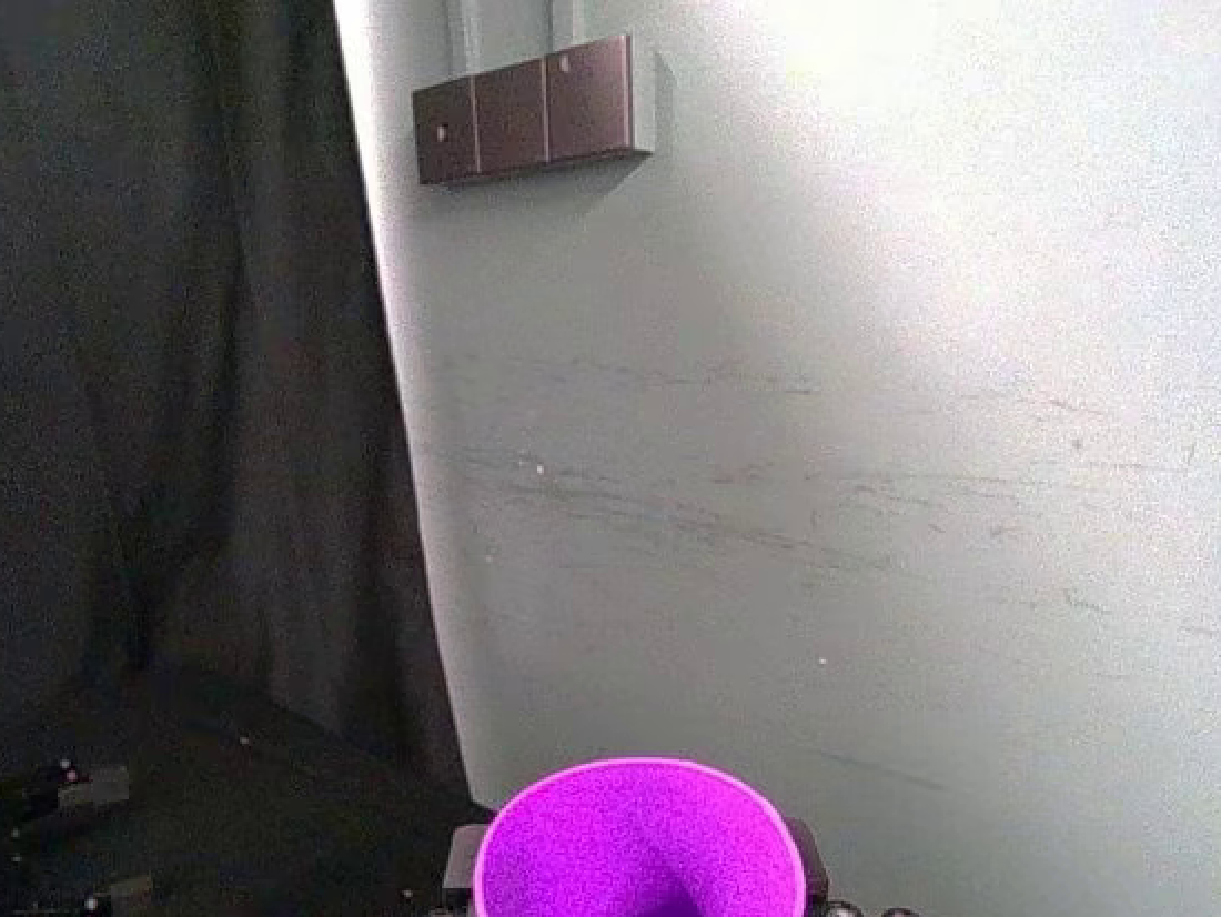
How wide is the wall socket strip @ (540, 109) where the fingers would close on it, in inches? about 3.6 inches
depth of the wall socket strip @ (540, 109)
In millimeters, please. about 774 millimeters
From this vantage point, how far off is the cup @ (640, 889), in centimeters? about 15.7 centimeters
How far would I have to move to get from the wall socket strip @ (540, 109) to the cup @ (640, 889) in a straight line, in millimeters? about 760 millimeters
